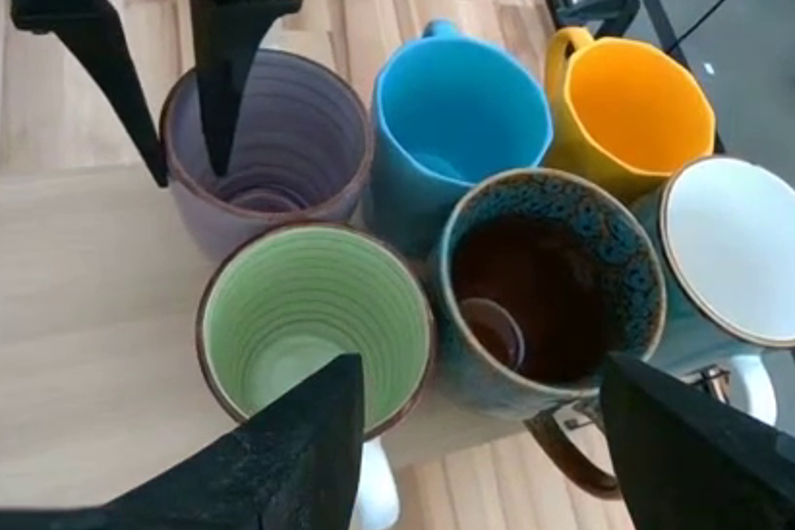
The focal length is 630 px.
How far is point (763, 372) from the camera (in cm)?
28.1
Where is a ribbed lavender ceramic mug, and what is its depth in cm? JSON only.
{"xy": [265, 147], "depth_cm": 31.9}
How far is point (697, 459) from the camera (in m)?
0.075
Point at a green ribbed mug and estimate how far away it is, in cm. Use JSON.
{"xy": [316, 335], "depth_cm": 26.0}
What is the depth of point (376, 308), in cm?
25.7
